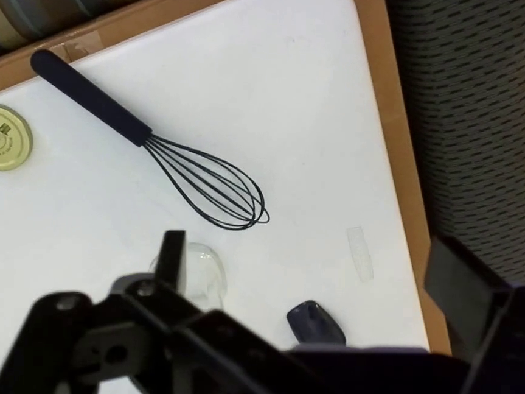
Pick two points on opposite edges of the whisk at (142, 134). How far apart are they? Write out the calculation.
Real span ≈ 27.2 cm
Edges: (34, 53), (261, 223)
Span in the image = sqrt((261 - 34)^2 + (223 - 53)^2) = 284 px
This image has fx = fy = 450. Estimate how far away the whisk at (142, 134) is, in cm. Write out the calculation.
Distance from the camera = focal length * real span / span in the image = 450 * 27.2 / 284 = 43.1 cm
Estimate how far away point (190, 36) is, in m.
0.407
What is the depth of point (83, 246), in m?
0.492
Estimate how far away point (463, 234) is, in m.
0.568
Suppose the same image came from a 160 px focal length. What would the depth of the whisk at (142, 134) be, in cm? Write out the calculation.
Distance from the camera = focal length * real span / span in the image = 160 * 27.2 / 284 = 15.3 cm
